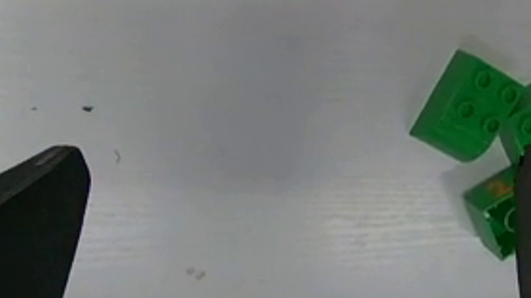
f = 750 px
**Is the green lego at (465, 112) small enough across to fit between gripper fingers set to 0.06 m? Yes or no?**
Yes.

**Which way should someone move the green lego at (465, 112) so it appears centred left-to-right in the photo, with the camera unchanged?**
Left.

